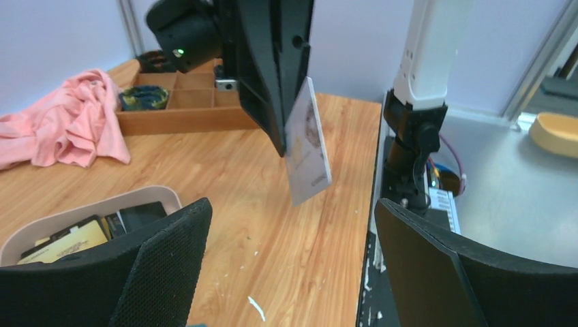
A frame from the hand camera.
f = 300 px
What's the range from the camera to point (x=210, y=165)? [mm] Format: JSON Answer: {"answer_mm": 510}
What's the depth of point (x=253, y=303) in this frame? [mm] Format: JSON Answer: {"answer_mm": 336}
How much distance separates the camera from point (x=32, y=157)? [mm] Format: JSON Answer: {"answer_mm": 472}
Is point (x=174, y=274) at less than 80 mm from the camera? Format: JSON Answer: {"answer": false}
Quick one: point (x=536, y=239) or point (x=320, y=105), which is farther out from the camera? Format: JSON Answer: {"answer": "point (x=320, y=105)"}
